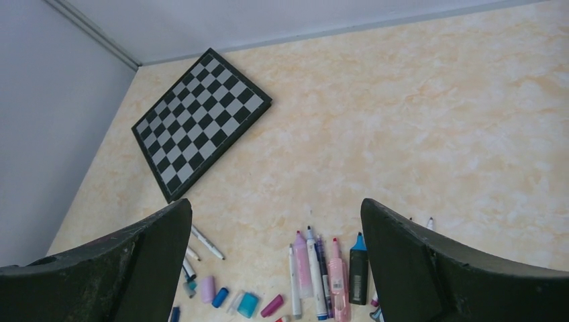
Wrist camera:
The scene depth at the surface at (18, 90) is 0.753 m.
The camera is separated from the surface at (426, 189) by 0.431 m.
The scene depth at the surface at (388, 239) is 0.111 m.
The range from the camera to the surface at (311, 170) is 0.528 m.
Between the surface at (84, 81) and the surface at (392, 212), the one more in the foreground is the surface at (392, 212).
